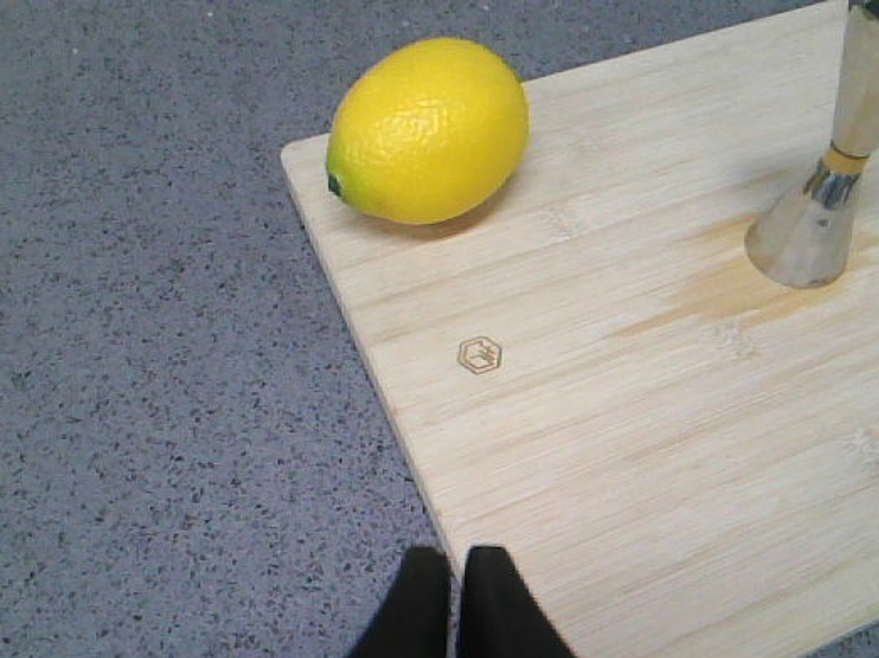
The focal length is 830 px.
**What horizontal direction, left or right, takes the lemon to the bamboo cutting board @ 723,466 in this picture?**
right

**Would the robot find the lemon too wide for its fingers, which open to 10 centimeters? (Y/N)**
N

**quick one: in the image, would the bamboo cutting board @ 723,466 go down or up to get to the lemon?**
up

